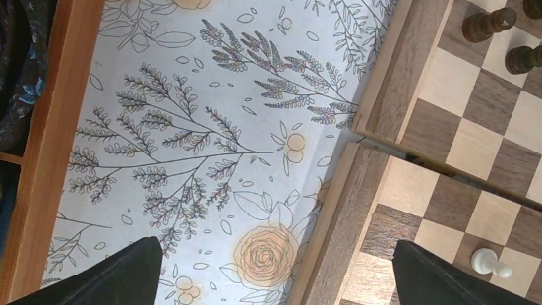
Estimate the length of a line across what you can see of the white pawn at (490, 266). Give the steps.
Actual size ≈ 2.1 cm
Opposite edges: (475, 252), (502, 278)
Size in pixels = √((502 - 475)² + (278 - 252)²) = 37 px
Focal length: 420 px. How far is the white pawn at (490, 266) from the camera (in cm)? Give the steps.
Depth = focal length · actual size / size in pixels = 420 · 2.1 / 37 = 23.8 cm
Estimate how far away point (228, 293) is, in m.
0.258
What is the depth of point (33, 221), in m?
0.194
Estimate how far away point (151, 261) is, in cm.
13.8
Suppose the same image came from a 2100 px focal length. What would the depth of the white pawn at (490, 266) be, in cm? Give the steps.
Depth = focal length · actual size / size in pixels = 2100 · 2.1 / 37 = 119.2 cm
